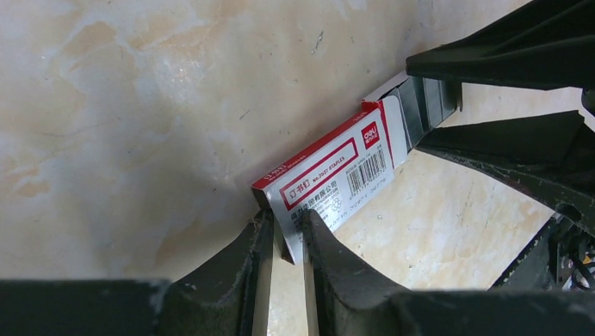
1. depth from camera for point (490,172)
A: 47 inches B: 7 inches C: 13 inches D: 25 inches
B: 7 inches
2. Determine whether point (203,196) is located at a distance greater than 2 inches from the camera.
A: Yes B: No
A: Yes
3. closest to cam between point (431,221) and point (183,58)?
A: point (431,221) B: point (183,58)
B: point (183,58)
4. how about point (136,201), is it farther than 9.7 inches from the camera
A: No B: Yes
A: No
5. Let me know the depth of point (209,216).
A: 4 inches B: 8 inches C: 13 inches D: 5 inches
D: 5 inches
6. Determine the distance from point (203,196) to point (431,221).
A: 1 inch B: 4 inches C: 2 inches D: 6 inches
D: 6 inches
